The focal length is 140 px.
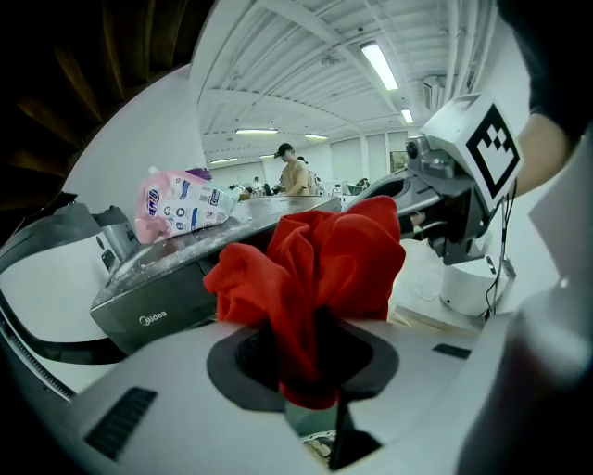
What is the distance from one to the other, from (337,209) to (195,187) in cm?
37.9

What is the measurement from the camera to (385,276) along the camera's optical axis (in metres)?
0.095

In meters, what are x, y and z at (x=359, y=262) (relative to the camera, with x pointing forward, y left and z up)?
(0.098, -0.048, -0.018)

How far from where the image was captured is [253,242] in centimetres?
21.3

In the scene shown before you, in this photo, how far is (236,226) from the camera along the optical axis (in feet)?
0.833

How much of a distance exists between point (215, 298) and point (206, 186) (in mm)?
288

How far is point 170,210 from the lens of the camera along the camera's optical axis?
26.0cm

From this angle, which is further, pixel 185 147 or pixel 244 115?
pixel 244 115

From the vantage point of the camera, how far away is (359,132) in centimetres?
405.0

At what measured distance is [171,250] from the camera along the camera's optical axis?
0.655ft

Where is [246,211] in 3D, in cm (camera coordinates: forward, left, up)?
(39.5, 14.6, 8.2)

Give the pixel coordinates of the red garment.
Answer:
(311, 270)

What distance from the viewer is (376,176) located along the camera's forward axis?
4527mm

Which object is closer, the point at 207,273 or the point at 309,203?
the point at 207,273

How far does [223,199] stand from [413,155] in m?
0.386

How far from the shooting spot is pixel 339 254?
104mm

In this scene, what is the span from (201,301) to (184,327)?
0.186ft

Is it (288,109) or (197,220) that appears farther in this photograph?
(288,109)
